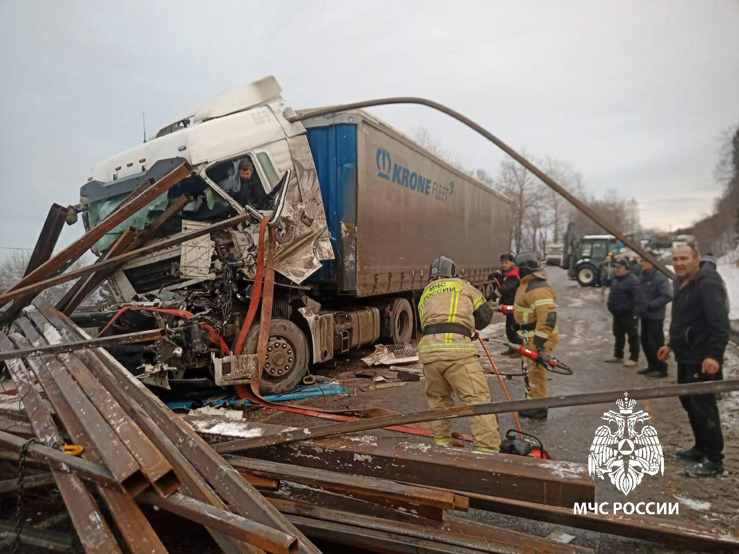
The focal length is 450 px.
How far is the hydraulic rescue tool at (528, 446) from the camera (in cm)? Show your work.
Edge pixels: (499, 448), (550, 457)
Real size across the line of sight ≈ 37.3 cm
Size in the image = √((550 − 499)² + (457 − 448)²) = 52 px
Depth = focal length × real size / size in the image = 450 × 37.3 / 52 = 322.8 cm
